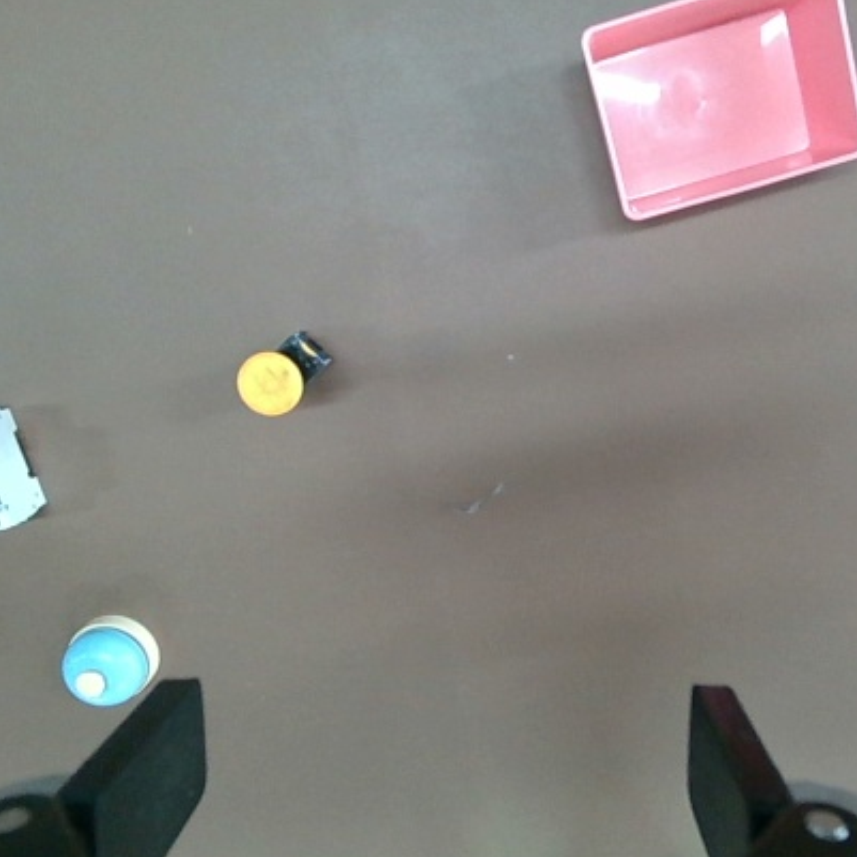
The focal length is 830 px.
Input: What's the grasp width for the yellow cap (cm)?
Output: 3.9 centimetres
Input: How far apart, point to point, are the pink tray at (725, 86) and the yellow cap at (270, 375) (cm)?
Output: 33.7 centimetres
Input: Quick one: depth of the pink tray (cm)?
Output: 52.5 centimetres
